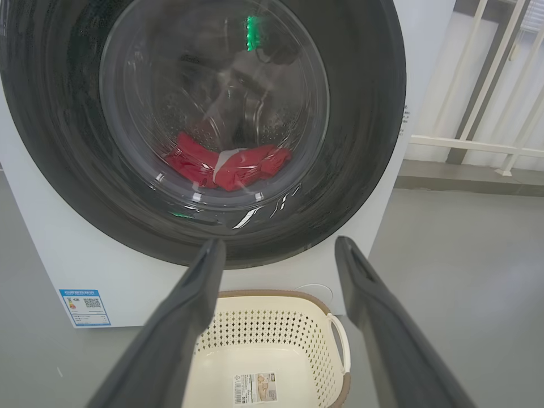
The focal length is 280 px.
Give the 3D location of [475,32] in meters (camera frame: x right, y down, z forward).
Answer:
(0.894, -0.762, 1.168)

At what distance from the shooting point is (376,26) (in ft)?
1.065

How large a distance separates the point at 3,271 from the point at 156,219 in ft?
1.639

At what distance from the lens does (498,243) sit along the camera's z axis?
1.061 metres

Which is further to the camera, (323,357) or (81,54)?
(323,357)

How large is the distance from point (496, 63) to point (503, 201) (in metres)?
0.681

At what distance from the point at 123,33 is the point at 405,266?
95.2 centimetres

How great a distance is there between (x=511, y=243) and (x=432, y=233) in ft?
1.093

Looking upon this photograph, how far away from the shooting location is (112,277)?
19.70 inches

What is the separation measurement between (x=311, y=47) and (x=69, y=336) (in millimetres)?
674

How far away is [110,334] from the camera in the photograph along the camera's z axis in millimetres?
559

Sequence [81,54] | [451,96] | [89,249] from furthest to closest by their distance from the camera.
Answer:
[451,96]
[89,249]
[81,54]

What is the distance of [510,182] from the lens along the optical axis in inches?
53.85

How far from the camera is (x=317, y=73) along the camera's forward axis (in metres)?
0.393

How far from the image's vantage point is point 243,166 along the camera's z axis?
1.645 feet

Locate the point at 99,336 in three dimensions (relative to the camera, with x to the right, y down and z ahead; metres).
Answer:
(-0.345, 0.265, 0.552)

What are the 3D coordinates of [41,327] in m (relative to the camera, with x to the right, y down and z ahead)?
(-0.458, 0.245, 0.548)

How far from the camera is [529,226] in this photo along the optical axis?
116.6 cm

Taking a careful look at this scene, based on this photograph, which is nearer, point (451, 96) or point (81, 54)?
point (81, 54)

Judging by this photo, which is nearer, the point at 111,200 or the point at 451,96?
the point at 111,200

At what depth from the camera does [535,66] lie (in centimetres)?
122.4

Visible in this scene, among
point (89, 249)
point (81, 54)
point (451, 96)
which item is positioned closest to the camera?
point (81, 54)

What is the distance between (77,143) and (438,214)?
52.67 inches
